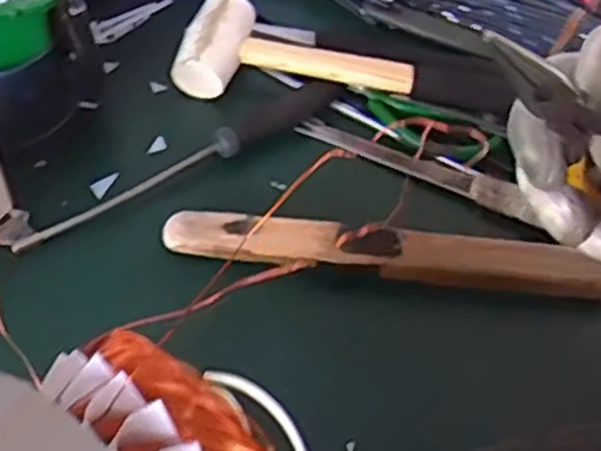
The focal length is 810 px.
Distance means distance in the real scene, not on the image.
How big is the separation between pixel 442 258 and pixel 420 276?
19 mm

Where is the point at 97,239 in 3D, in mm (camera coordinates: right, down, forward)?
(-130, 8, 518)

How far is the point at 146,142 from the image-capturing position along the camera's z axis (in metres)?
0.587

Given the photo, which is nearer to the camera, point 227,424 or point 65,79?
point 227,424

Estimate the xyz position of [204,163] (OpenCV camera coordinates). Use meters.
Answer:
(-0.067, -0.044, 0.563)

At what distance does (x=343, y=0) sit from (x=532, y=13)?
151 millimetres

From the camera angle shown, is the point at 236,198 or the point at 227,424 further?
the point at 236,198

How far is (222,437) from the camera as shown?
0.267 metres

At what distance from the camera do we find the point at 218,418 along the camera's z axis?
0.271 m

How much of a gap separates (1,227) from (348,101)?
263 millimetres

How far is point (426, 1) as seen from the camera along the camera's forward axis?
659 millimetres

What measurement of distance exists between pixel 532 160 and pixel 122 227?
1.019ft

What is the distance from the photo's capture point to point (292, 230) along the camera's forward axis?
20.18 inches

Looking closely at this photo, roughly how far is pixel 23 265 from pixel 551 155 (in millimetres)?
344

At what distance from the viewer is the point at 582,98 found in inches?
9.95

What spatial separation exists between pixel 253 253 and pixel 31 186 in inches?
6.45

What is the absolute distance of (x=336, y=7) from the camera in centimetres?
66.6

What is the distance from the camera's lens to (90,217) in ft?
1.734

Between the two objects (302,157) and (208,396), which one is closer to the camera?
(208,396)

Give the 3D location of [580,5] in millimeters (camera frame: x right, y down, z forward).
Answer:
(225, -178, 650)

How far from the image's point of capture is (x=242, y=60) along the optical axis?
1.980ft
